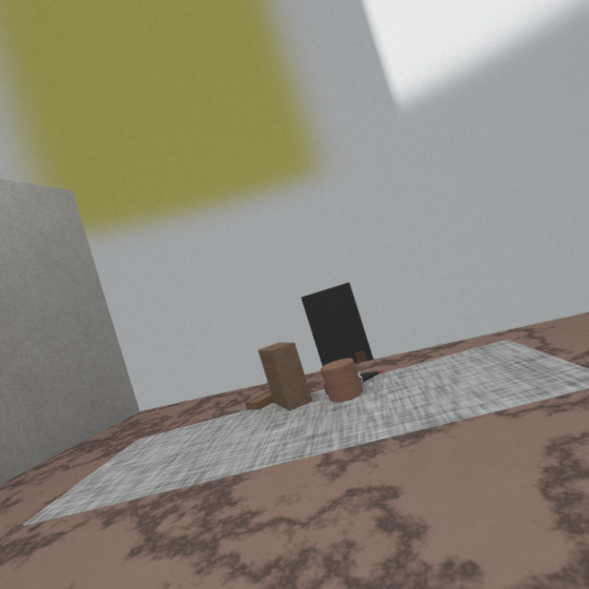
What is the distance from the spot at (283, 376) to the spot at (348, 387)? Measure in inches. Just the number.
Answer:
3.7
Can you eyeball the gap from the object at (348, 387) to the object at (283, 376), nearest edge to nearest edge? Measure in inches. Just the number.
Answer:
1.1
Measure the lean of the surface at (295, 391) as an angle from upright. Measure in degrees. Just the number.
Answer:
0
